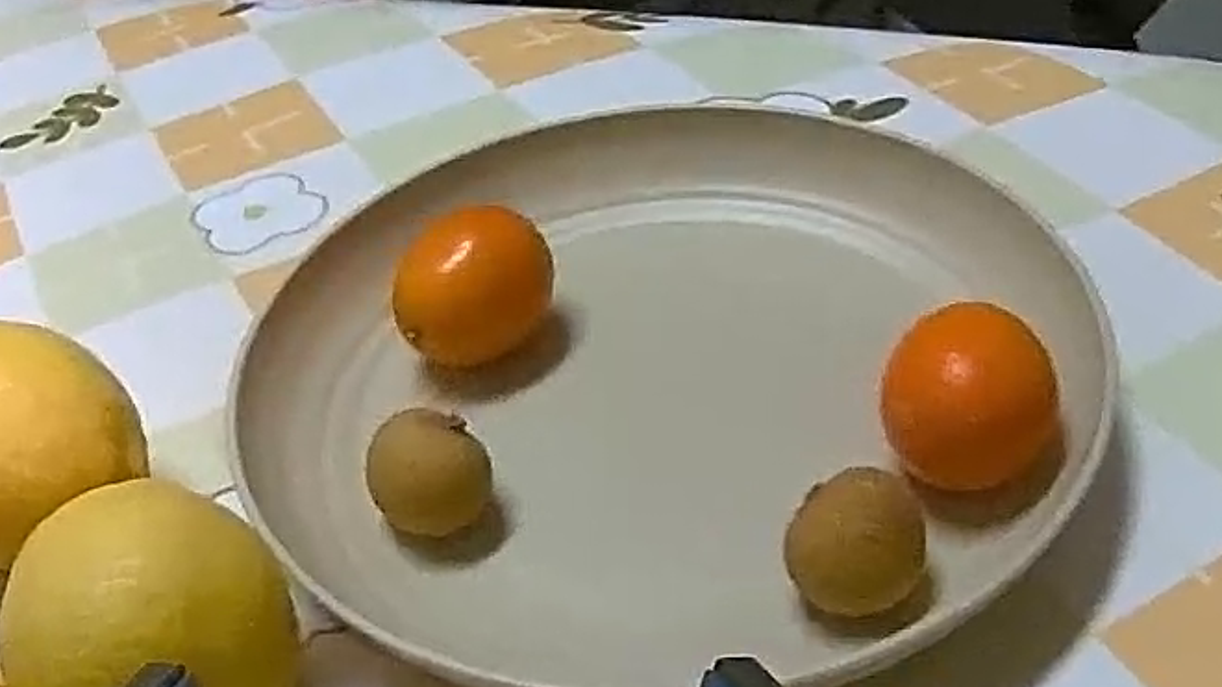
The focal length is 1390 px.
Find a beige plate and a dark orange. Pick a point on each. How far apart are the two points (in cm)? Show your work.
Beige plate: at (743, 262), depth ≈ 34.8 cm
Dark orange: at (969, 386), depth ≈ 26.1 cm
Offset in the image plane ≈ 4.1 cm
Depth offset = 34.8 - 26.1 = 8.7 cm
Total distance = √(offset in the image plane² + depth offset²) = √(4.1² + 8.7²) = 9.6 cm
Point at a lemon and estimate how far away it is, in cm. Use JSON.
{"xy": [2, 419], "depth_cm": 28.5}
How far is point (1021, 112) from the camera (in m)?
0.399
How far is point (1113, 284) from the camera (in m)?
0.328
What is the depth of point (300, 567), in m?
0.276
